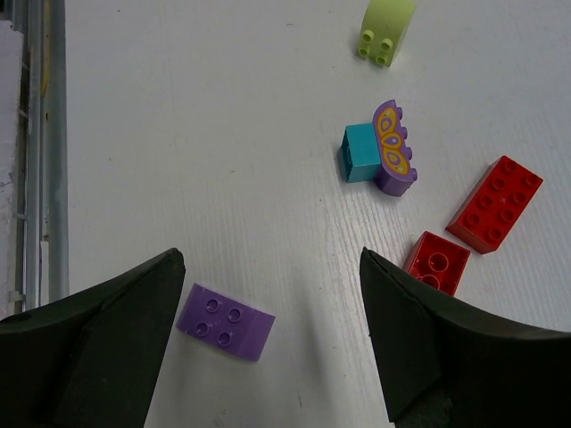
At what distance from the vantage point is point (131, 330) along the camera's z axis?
0.100 m

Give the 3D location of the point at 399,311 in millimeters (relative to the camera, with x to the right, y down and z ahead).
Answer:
(32, 26, 100)

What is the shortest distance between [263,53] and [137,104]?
11.6cm

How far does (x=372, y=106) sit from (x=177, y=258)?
0.208 meters

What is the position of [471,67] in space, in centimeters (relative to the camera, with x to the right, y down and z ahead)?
(15.3, -12.5, 28.5)

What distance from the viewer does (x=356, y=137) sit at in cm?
24.1

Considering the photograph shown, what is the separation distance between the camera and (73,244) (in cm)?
26.7

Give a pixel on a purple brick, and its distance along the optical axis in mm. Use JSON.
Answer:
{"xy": [225, 321], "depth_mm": 228}

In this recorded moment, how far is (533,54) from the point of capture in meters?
0.284

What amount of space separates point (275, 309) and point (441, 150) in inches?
6.87

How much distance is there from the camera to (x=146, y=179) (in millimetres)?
277

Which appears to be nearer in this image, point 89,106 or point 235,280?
point 235,280

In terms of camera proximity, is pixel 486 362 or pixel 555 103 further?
pixel 555 103

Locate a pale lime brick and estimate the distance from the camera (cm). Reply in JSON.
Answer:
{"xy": [386, 25], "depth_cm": 25.7}

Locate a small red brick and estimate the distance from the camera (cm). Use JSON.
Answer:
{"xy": [437, 263], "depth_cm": 22.9}

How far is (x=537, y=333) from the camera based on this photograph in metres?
0.065

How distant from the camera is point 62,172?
288mm

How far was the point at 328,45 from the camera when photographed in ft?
0.978

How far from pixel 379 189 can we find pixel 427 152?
4.9 centimetres

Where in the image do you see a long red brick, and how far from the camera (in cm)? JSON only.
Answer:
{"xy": [495, 203], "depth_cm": 23.6}
